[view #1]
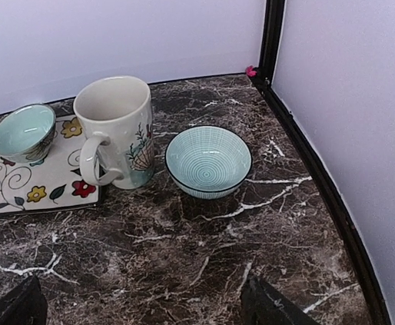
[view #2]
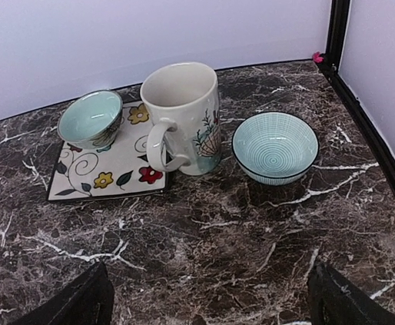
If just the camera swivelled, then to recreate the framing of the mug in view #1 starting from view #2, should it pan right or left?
right
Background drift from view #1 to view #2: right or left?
right
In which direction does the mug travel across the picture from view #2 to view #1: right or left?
left
